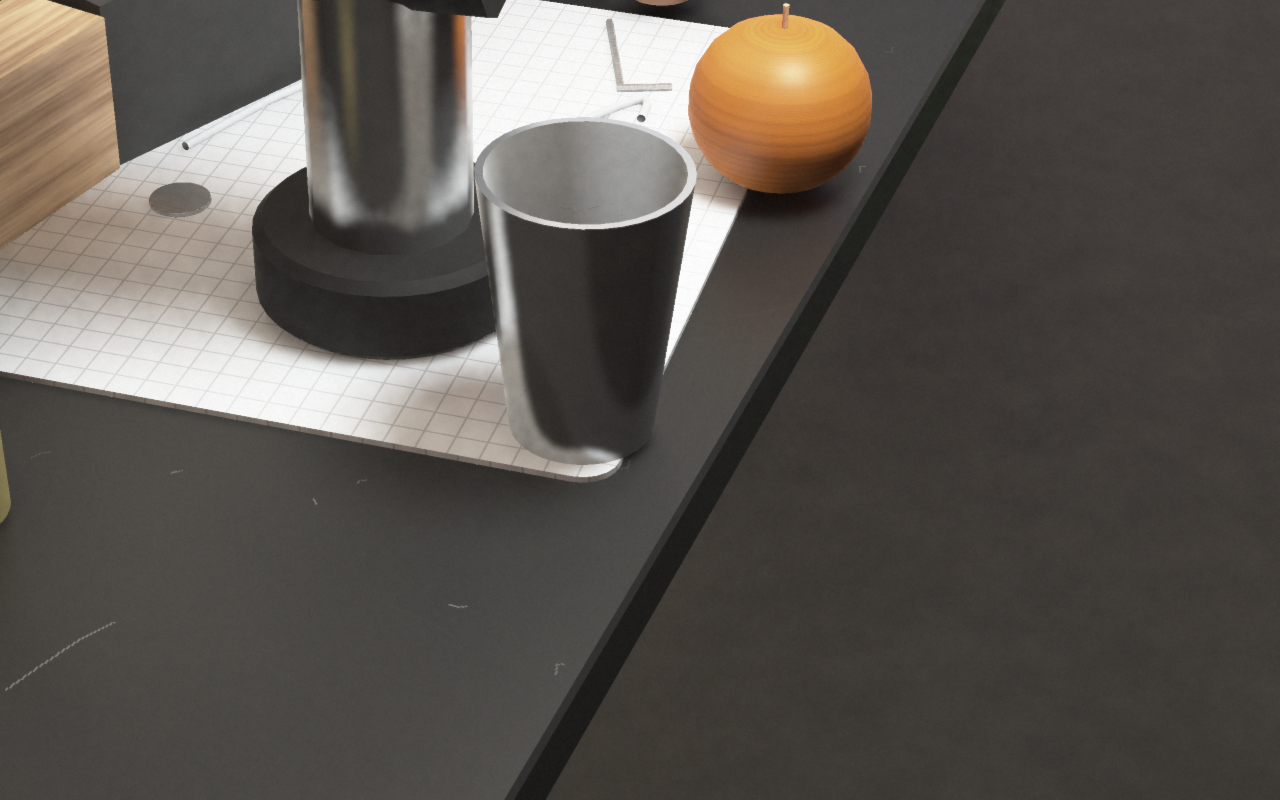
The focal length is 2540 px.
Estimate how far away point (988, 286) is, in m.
2.542
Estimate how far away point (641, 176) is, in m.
0.903
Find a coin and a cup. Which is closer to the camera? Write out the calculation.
Coin: at (180, 199), depth ≈ 104.9 cm
Cup: at (583, 279), depth ≈ 85.4 cm
Compare the depths: 85.4 < 104.9
Closer to the camera: cup
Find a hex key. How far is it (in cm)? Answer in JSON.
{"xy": [618, 68], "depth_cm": 115.1}
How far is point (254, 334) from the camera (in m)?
0.973
